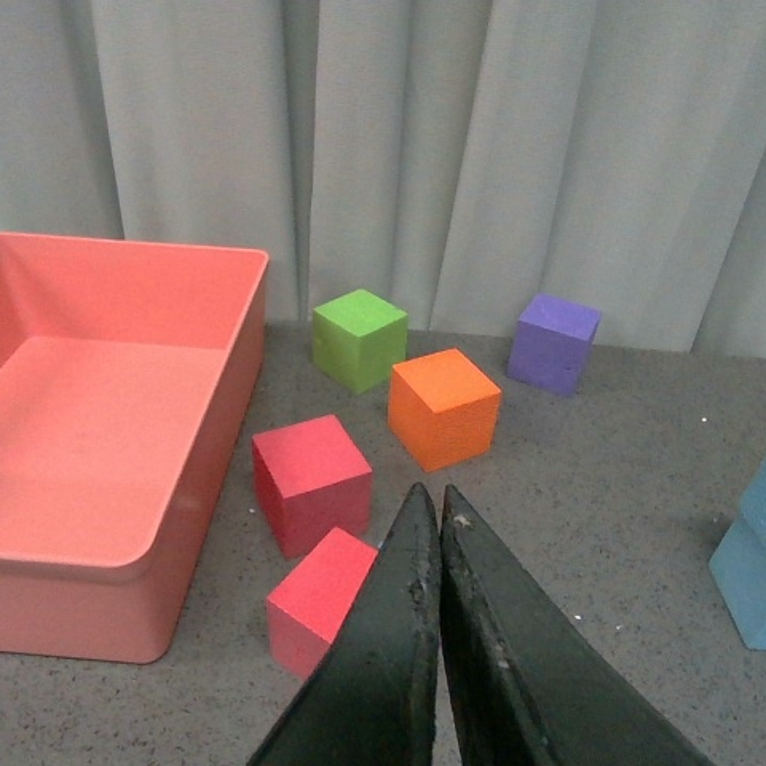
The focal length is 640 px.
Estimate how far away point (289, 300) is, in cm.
65.2
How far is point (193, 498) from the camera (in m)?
0.37
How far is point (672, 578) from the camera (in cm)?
41.6
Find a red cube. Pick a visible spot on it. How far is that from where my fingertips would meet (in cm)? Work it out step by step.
Where the fingertips would meet: at (422, 526), depth ≈ 10.2 cm
Red cube: at (323, 597), depth ≈ 32.2 cm
Forward = object depth - fingertip depth = 32.2 - 10.2 = 22.0 cm
Right of the fingertips ≈ -3.1 cm
Down from the fingertips ≈ 8.2 cm
Distance = sqrt(forward^2 + right^2 + down^2) = sqrt(22.0^2 + (-3.1)^2 + 8.2^2) = 23.7 cm
